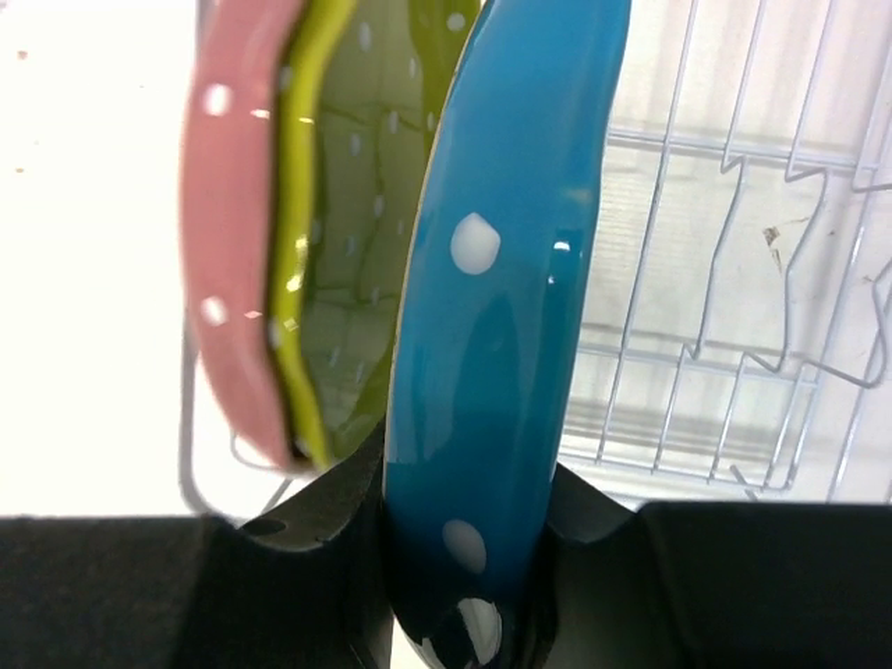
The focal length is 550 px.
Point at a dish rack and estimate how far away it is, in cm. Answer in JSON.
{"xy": [732, 361], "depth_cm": 30.3}
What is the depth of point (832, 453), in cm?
31.0
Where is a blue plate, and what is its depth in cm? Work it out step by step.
Location: (494, 296)
Edges: (408, 273), (583, 301)
Apparent span = √((583 − 408)² + (301 − 273)²) = 177 px
Actual span ≈ 2.5 cm
Depth = focal length × actual span / apparent span = 550 × 2.5 / 177 = 7.8 cm
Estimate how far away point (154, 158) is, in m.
0.310
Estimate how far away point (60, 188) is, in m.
0.318
